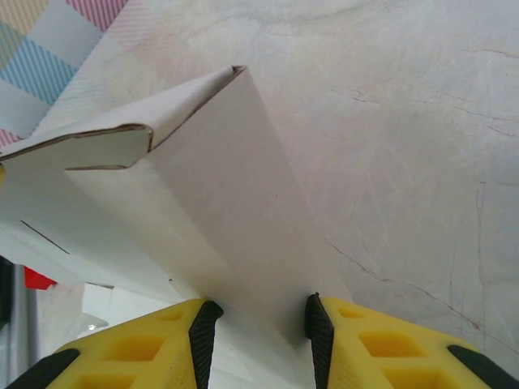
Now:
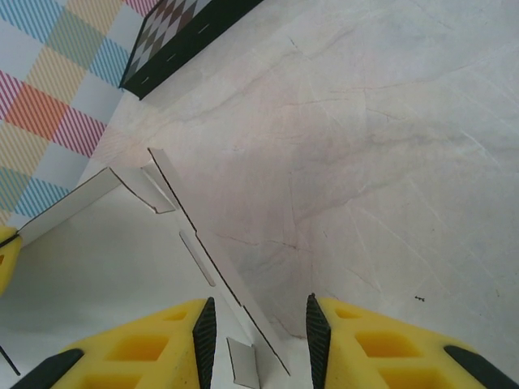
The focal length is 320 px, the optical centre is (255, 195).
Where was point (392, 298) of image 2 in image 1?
out of view
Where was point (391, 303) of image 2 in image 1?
out of view
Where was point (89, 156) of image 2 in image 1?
[103, 29]
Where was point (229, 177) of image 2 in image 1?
[340, 143]
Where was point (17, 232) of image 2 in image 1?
moved
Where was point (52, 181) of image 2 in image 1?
[52, 50]
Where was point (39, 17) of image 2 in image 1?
out of view
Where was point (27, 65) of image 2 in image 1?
out of view
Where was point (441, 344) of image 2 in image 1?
on the gripper
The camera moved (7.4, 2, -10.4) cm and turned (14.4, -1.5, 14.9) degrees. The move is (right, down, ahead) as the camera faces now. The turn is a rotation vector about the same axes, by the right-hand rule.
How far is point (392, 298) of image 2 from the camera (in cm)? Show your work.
Match in image 1: out of view, so can't triangulate
Estimated depth ~ 15.4 cm
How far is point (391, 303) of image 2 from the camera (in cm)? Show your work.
Match in image 1: out of view, so can't triangulate
Estimated depth ~ 15.4 cm
